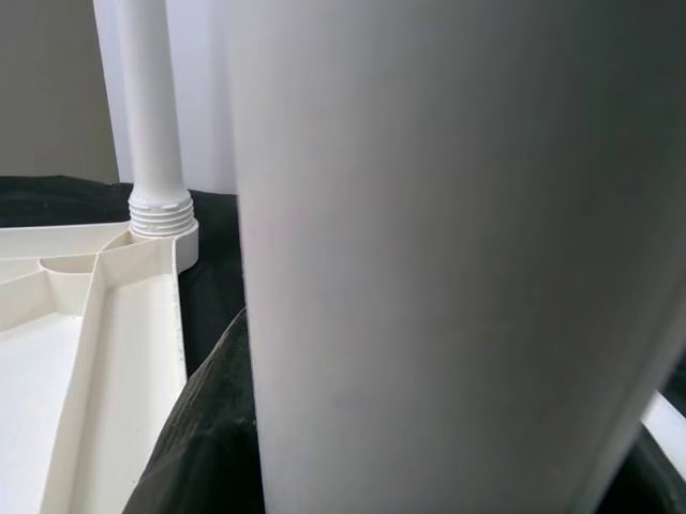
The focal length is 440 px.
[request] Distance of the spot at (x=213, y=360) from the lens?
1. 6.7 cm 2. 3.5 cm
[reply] 1. 6.7 cm
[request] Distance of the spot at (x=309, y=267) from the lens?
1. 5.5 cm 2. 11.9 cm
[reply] 1. 5.5 cm
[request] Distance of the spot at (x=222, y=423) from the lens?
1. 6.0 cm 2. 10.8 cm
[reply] 1. 6.0 cm
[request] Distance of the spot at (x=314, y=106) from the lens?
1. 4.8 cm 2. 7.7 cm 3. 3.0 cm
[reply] 1. 4.8 cm
